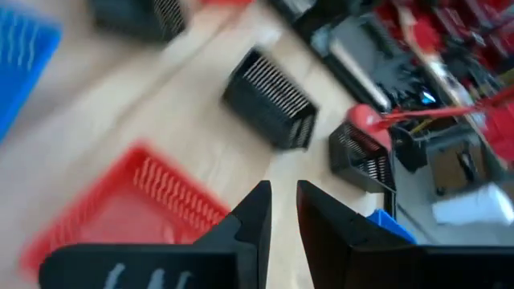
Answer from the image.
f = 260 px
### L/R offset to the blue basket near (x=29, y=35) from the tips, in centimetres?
20 cm left.

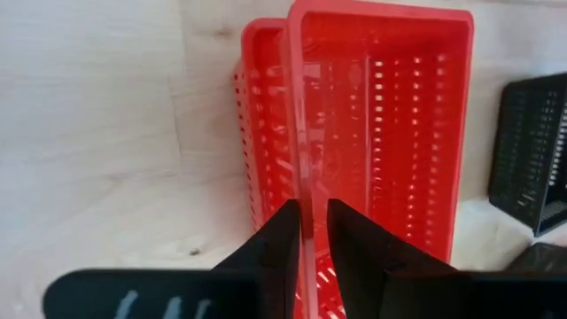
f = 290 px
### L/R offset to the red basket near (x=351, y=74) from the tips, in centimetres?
3 cm right.

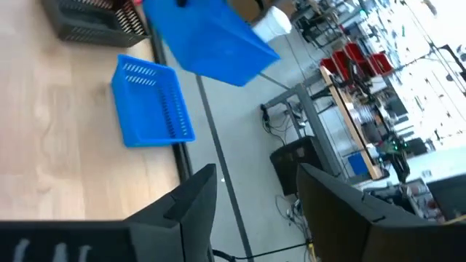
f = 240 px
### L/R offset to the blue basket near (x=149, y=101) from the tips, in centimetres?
17 cm left.

